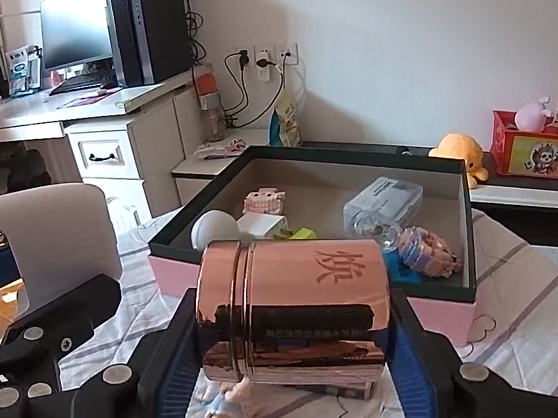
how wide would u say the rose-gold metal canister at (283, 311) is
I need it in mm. roughly 50 millimetres
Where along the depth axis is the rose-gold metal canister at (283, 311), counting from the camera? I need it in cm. roughly 9.6 centimetres
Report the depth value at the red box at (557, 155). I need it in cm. roughly 107.8 centimetres
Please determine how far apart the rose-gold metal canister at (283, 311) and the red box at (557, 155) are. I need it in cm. roughly 132.4 centimetres
